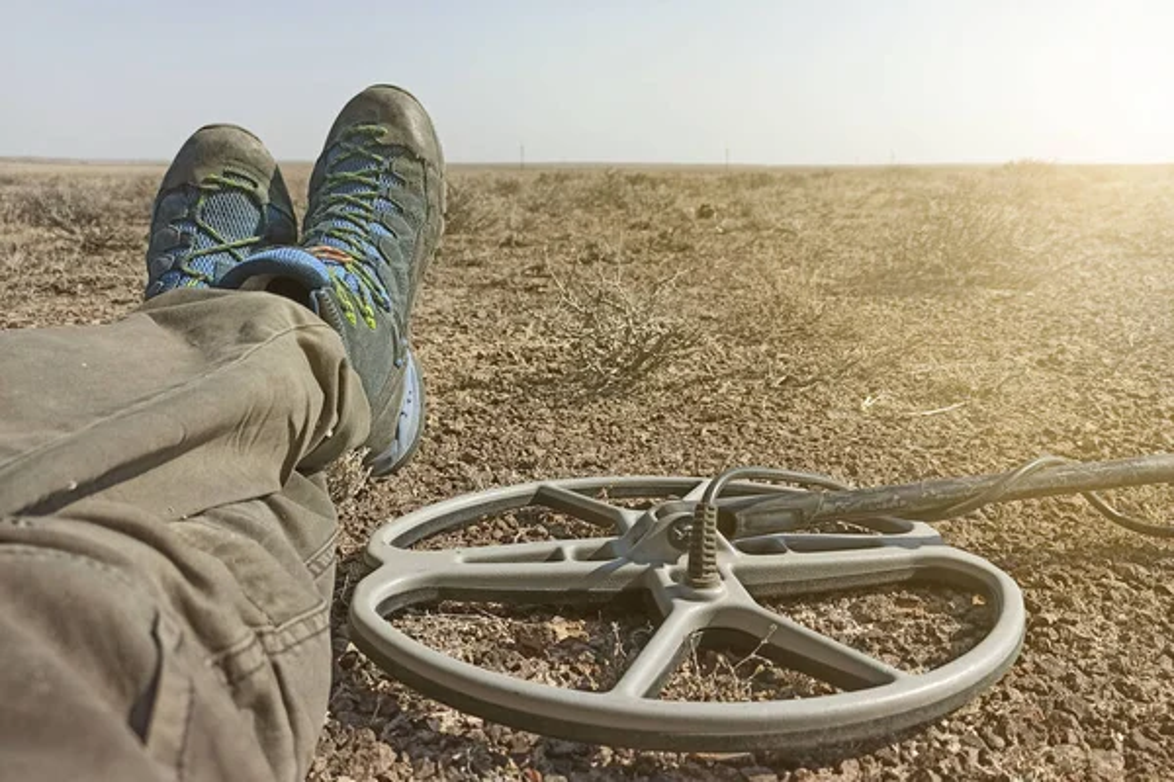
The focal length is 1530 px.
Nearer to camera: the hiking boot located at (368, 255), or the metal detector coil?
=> metal detector coil
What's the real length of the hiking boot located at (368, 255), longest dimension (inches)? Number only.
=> 10.6
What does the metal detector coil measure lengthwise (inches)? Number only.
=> 13.6
